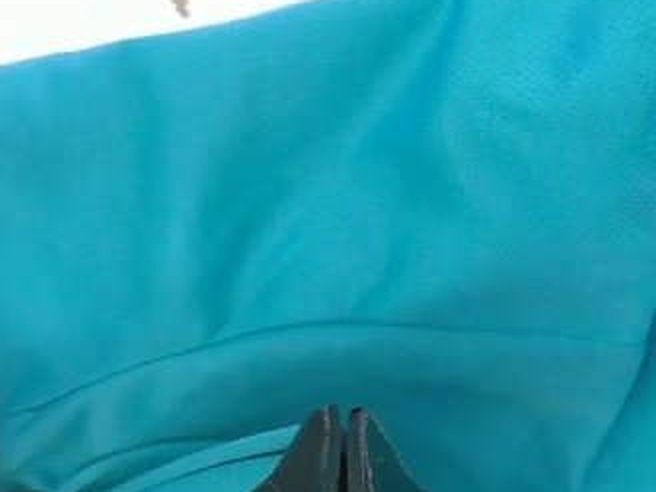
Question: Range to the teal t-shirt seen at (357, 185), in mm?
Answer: 197 mm

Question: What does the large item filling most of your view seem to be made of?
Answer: It seems to be made of soft fabric.

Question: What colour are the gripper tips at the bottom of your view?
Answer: The gripper tips are dark grey or black.

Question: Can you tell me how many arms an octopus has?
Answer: An octopus has eight arms.

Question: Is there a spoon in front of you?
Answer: No, I don't see a spoon.

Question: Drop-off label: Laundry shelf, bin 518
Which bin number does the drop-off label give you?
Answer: Bin 518.

